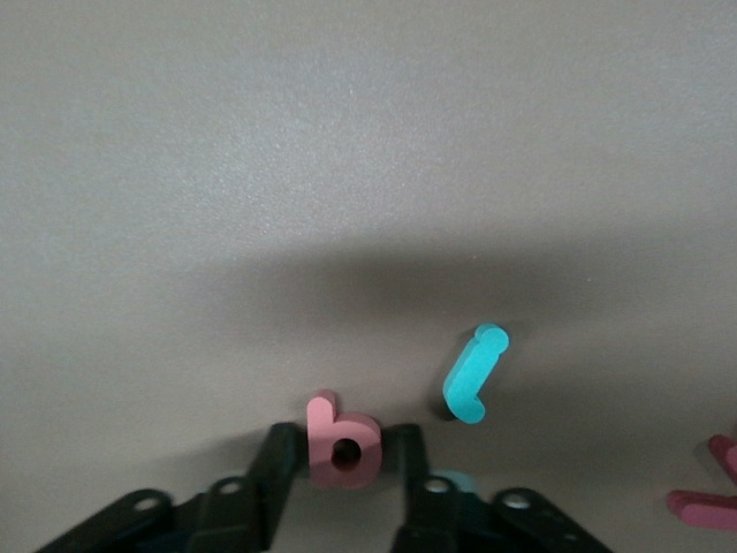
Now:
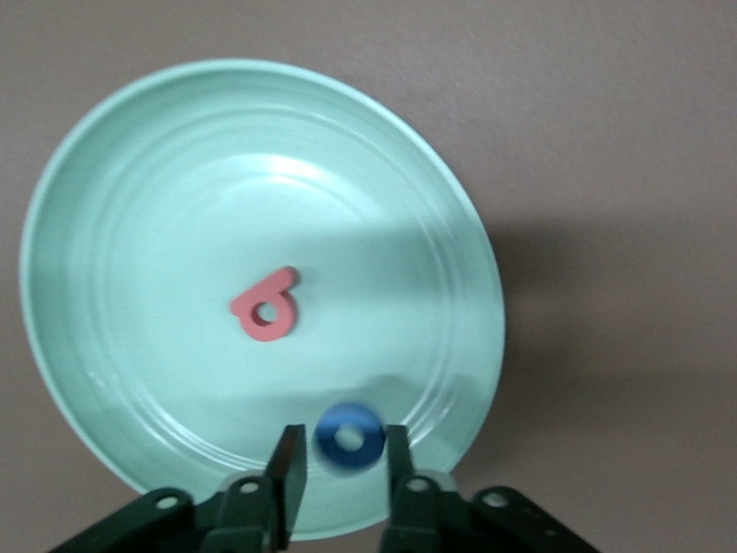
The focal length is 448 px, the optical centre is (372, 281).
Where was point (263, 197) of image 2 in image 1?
out of view
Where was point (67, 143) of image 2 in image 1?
out of view
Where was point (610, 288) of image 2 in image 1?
[24, 474]
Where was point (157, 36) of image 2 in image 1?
out of view
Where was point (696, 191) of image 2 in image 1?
[78, 364]
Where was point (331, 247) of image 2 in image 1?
out of view
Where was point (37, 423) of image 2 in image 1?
out of view
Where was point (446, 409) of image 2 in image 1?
out of view
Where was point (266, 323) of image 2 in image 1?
out of view
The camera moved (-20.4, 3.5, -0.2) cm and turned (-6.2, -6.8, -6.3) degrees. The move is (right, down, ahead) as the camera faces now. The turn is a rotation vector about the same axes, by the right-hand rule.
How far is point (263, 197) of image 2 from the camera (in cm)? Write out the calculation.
Match in image 1: out of view, so can't triangulate
Depth ~ 18.2 cm
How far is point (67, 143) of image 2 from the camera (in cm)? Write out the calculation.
Match in image 1: out of view, so can't triangulate
Depth ~ 16.6 cm
